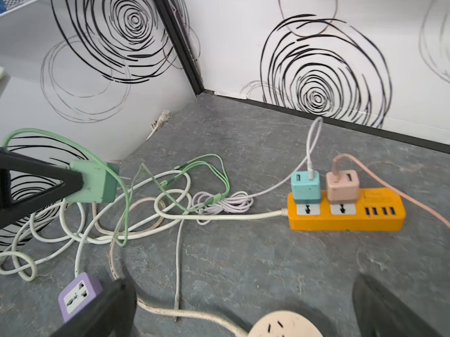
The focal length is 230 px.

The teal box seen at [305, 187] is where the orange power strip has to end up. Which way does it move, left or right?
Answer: left
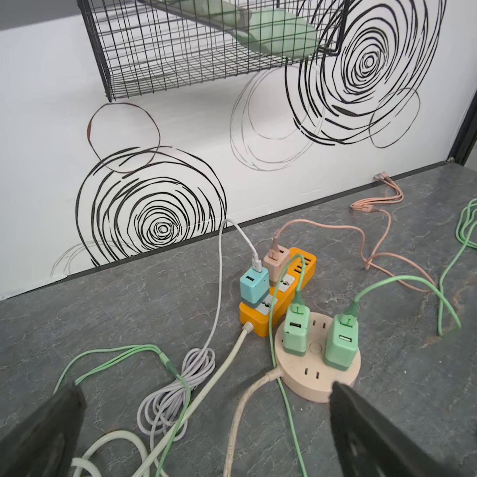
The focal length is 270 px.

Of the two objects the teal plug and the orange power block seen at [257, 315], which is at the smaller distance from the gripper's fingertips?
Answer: teal plug
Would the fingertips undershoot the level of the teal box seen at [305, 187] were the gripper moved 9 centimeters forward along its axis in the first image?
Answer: yep
